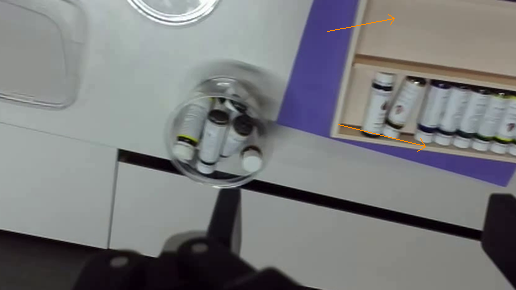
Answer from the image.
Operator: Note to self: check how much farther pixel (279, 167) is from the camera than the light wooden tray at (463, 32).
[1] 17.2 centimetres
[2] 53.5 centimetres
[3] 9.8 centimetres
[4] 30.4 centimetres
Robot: 3
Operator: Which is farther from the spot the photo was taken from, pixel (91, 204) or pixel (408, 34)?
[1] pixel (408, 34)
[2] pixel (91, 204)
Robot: 2
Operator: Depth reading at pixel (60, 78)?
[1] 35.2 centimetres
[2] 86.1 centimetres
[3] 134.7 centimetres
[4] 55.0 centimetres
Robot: 4
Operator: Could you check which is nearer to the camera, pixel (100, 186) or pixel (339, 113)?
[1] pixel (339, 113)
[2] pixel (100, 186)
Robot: 1
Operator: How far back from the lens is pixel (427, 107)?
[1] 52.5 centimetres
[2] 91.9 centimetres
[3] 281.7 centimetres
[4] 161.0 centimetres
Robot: 1
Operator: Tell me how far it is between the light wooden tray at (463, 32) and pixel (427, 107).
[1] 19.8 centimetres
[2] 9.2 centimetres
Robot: 2
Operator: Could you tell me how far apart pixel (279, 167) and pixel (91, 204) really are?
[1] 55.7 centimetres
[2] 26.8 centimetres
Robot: 2
